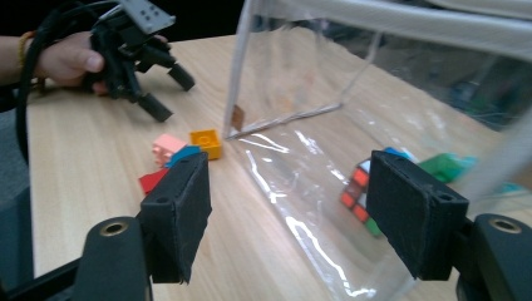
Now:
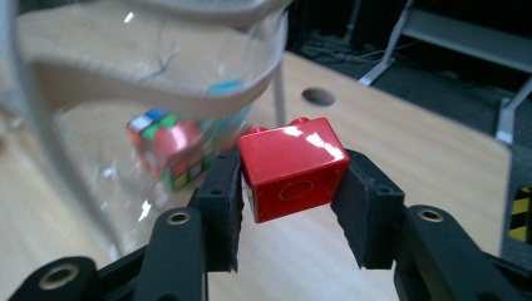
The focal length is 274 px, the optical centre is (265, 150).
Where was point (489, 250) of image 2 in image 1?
out of view
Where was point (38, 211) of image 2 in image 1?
[259, 222]
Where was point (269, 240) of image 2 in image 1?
out of view
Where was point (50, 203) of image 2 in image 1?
[267, 217]
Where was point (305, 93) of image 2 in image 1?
hidden
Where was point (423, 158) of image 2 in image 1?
out of view
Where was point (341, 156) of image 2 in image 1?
moved
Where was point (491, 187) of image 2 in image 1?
out of view
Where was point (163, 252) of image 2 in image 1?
on the gripper
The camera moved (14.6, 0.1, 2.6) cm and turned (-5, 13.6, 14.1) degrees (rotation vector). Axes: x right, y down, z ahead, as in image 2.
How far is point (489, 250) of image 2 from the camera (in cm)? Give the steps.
Same point in image 1: out of view, so can't triangulate
Depth ~ 25.3 cm
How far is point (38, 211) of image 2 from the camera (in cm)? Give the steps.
Same point in image 1: (259, 222)
Lens distortion: small
Without the rotation = (259, 222) rotated by (5, -13.6, -14.1) degrees = (209, 206)
Parallax in x = 209 - 38 = 171 px
Pixels from centre = 209 - 265 = -56 px
Depth = (focal length * move right - pixels from centre * move ahead) / parallax = (274 * 14.6 - (-56) * 2.6) / 171 = (4000.4 - (-145.6)) / 171 = 4146 / 171 = 24.2 cm
